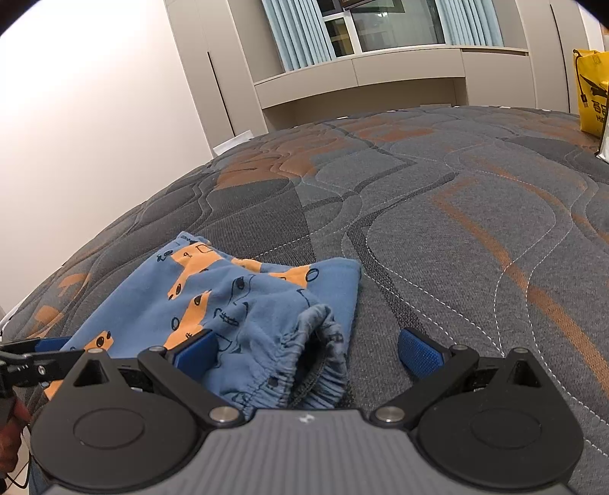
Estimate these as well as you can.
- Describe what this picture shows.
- A gripper with blue-padded fingers is in front of a crumpled blue garment with an orange animal print, lying on a dark grey quilted mattress in a room with a curtained window.
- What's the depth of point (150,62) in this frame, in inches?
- 55.7 inches.
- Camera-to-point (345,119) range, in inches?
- 44.6 inches.
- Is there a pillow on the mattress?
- No, there is no pillow in view on the mattress.
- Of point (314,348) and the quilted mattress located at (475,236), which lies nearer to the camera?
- Point (314,348).
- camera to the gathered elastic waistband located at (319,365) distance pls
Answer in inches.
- 4.7 inches.
